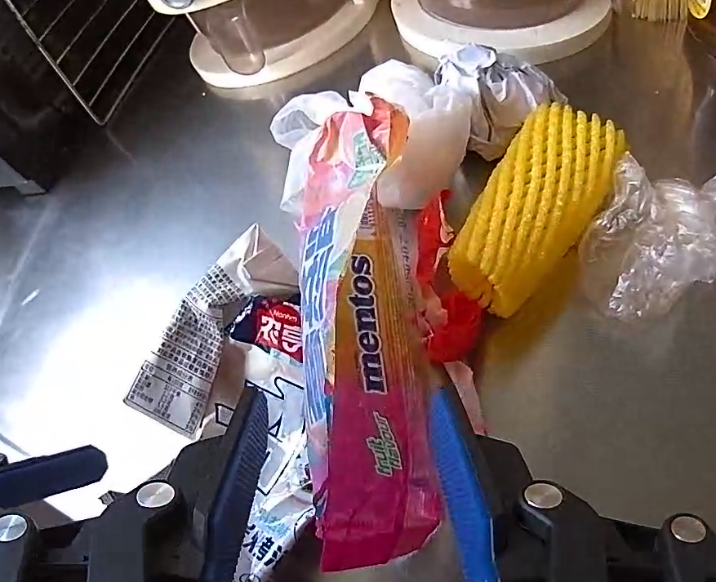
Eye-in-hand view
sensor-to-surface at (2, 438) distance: 0.25 m
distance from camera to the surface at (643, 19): 0.25 m
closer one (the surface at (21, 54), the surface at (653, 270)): The surface at (653, 270)
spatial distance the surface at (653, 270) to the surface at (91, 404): 0.27 m
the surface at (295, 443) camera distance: 0.17 m
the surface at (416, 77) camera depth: 0.21 m
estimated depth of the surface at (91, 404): 0.24 m
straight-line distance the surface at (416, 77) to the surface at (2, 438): 0.32 m
